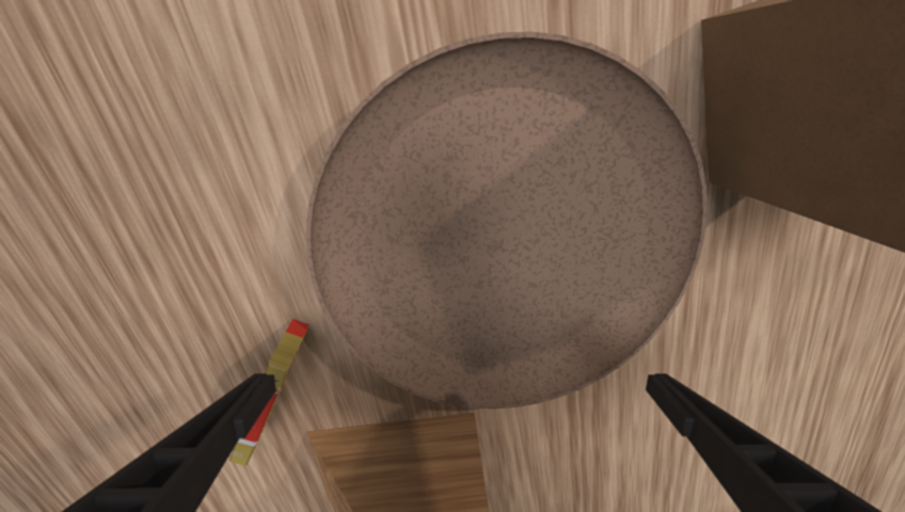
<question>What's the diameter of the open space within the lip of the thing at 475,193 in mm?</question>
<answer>137 mm.</answer>
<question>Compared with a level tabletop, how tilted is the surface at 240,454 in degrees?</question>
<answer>1°.</answer>
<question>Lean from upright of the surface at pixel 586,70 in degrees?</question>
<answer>52°.</answer>
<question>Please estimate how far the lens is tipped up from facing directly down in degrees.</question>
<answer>24°.</answer>
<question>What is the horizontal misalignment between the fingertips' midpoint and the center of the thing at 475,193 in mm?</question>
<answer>27 mm.</answer>
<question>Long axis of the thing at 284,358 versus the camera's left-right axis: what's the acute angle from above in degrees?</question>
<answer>63°.</answer>
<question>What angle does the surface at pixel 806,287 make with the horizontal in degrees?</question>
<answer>0°.</answer>
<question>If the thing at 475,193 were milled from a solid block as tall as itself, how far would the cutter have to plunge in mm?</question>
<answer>12 mm.</answer>
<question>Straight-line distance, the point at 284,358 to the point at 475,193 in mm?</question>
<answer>89 mm.</answer>
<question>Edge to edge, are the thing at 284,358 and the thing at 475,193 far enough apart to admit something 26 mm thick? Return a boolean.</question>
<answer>False</answer>
